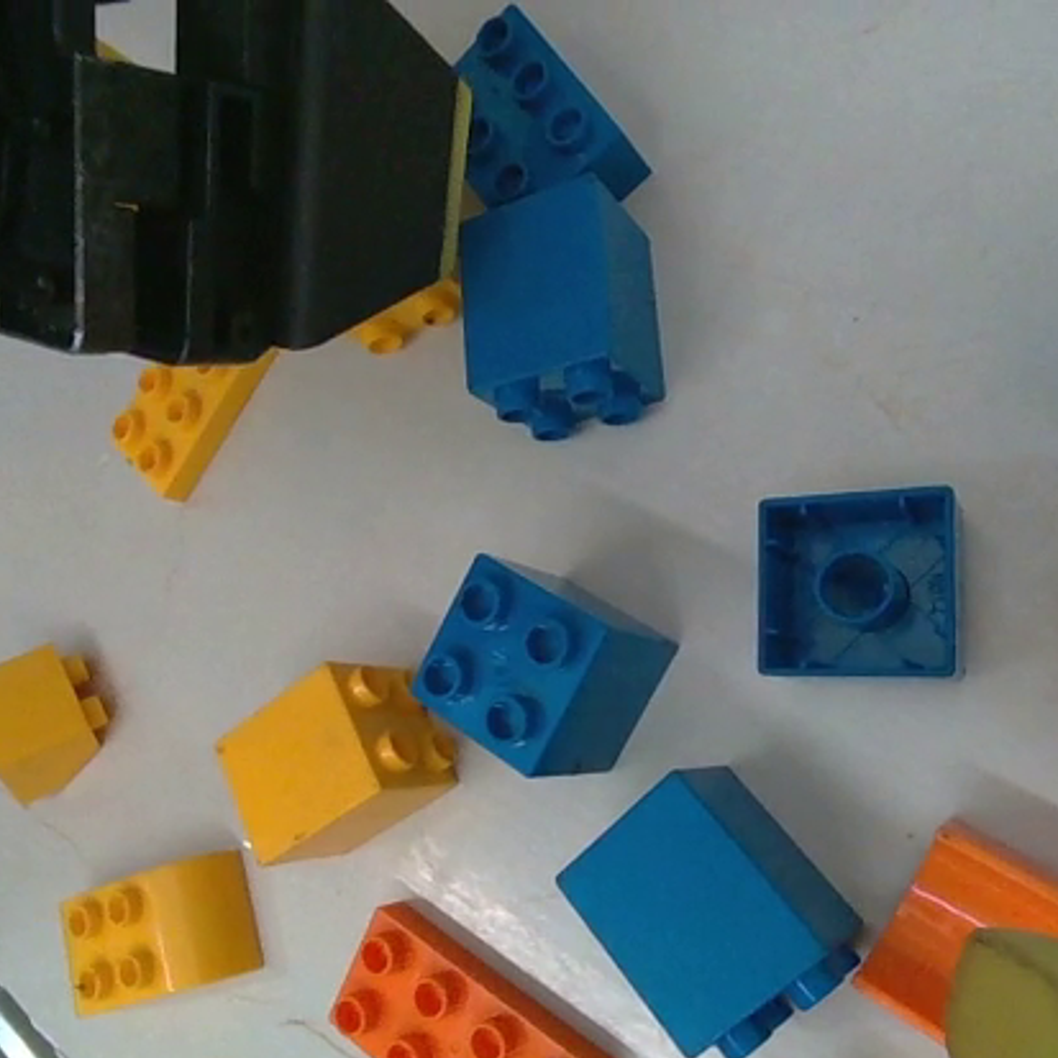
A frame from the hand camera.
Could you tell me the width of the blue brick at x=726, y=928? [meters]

0.046 m

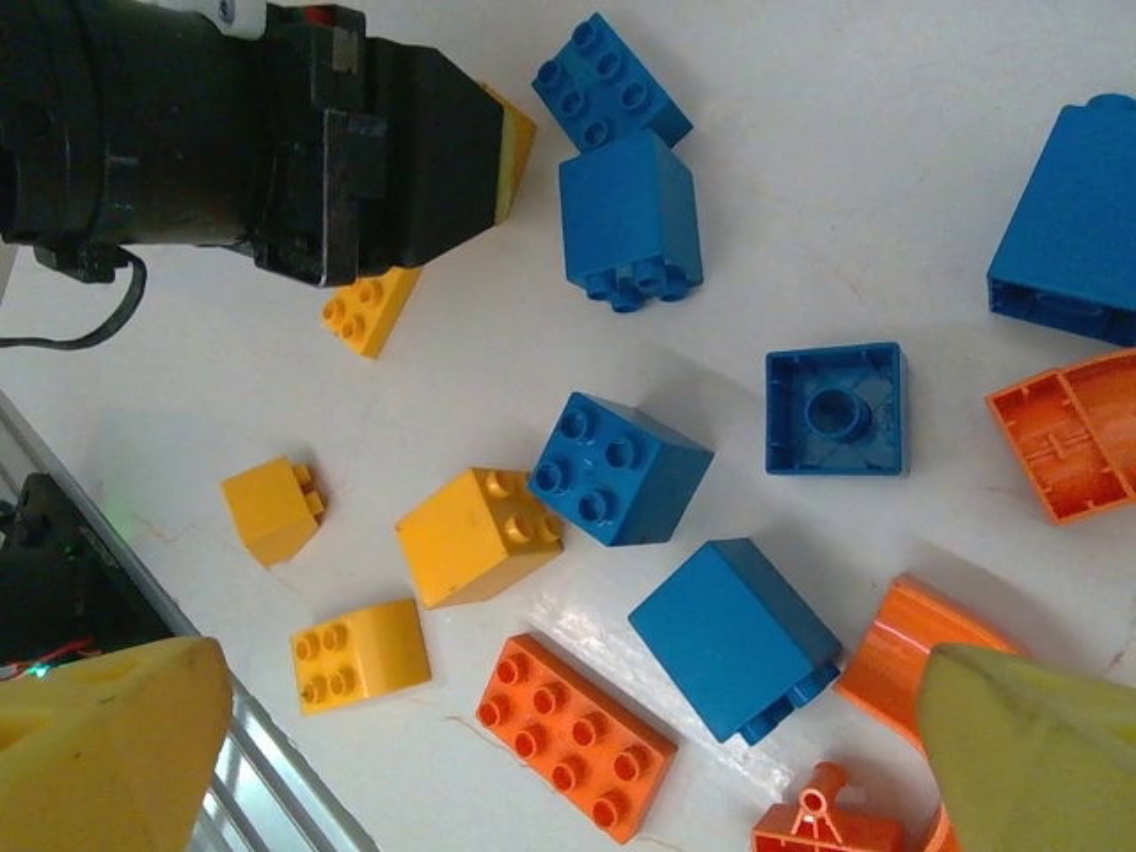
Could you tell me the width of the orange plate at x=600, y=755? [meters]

0.033 m

